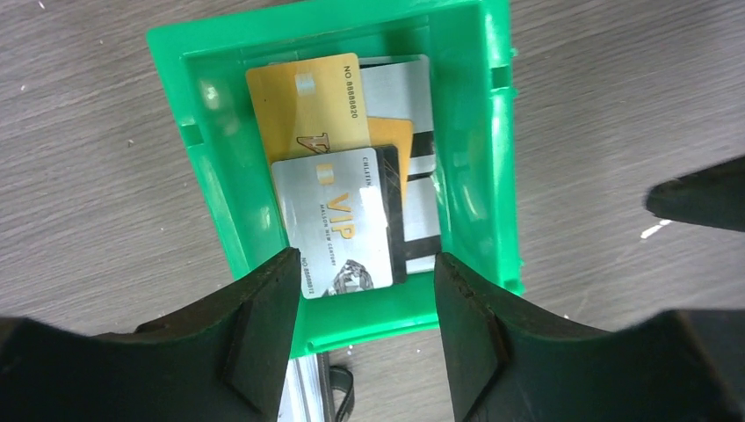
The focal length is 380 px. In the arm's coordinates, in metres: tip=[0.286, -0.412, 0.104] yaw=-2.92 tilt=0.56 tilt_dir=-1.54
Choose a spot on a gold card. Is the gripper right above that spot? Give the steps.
Gold card: at (302, 100)
Spot straight below the gripper: (354, 210)
Error right in the image ≈ -0.025 m
Error up in the image ≈ 0.058 m
Image right, in the arm's axes = (cos(yaw), sin(yaw)) = (cos(-2.92), sin(-2.92)) = (-0.976, -0.220)
Image up, in the arm's axes = (-sin(yaw), cos(yaw)) = (0.220, -0.976)
Move = error right × image right + error up × image up = -0.025 × (-0.976, -0.220) + 0.058 × (0.220, -0.976) = (0.037, -0.051) m
Target = tip + move = (0.286, -0.412) + (0.037, -0.051) = (0.323, -0.463) m
Length of the move = √(0.037² + (-0.051)²) = 0.063 m
Lined up (within 0.02 m)? 0.063 ≥ 0.02, so no
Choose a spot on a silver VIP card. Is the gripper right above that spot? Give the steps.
Silver VIP card: at (338, 221)
Spot straight below the gripper: (354, 210)
Error right in the image ≈ -0.010 m
Error up in the image ≈ -0.006 m
Image right, in the arm's axes = (cos(yaw), sin(yaw)) = (cos(-2.92), sin(-2.92)) = (-0.976, -0.220)
Image up, in the arm's axes = (-sin(yaw), cos(yaw)) = (0.220, -0.976)
Move = error right × image right + error up × image up = -0.010 × (-0.976, -0.220) + (-0.006) × (0.220, -0.976) = (0.008, 0.008) m
Target = tip + move = (0.286, -0.412) + (0.008, 0.008) = (0.294, -0.404) m
Length of the move = √(0.008² + 0.008²) = 0.011 m
Lined up (within 0.02 m)? 0.011 < 0.02, so yes
